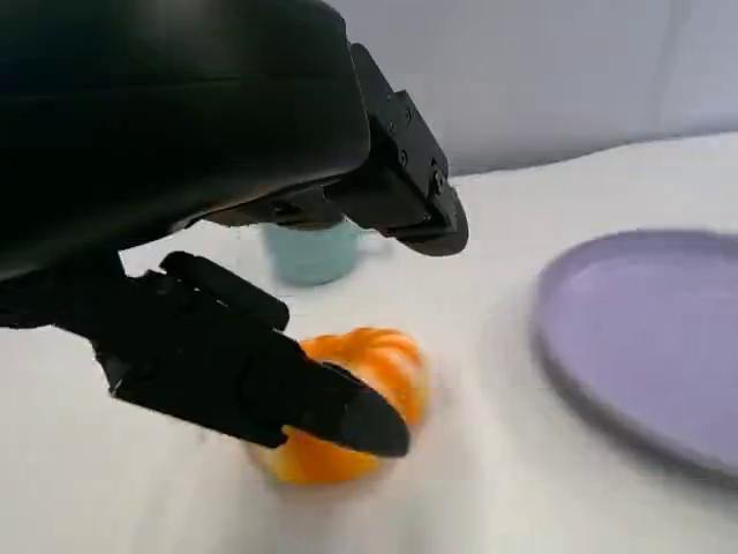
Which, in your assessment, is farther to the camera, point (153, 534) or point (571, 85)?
point (571, 85)

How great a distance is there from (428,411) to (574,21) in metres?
0.422

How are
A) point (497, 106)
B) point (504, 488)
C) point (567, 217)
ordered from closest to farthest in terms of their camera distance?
point (504, 488) → point (567, 217) → point (497, 106)

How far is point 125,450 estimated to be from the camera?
9.80 inches

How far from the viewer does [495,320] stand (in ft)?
0.980

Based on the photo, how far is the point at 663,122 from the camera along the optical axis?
52.2cm

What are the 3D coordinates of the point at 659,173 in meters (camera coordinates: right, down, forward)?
(0.279, -0.104, 0.443)

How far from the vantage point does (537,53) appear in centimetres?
45.9

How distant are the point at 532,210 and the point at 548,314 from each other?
6.55 inches

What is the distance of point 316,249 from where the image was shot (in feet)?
1.110

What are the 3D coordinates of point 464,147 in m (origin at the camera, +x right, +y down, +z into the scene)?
(0.099, -0.147, 0.506)

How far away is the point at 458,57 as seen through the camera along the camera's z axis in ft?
1.462

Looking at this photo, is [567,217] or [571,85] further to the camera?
[571,85]

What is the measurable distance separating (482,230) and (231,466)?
271 millimetres

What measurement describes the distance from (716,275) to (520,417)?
0.184 metres

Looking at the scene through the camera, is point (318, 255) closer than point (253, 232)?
Yes

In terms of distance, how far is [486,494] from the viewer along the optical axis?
0.204 meters

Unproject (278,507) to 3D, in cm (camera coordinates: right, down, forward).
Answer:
(-4.5, 10.7, 21.1)

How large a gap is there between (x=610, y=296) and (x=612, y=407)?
10.2 cm

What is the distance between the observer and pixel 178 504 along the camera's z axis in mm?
218

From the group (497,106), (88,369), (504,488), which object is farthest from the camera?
(497,106)

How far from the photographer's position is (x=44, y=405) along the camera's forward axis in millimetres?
285

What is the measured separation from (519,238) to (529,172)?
13.6 cm
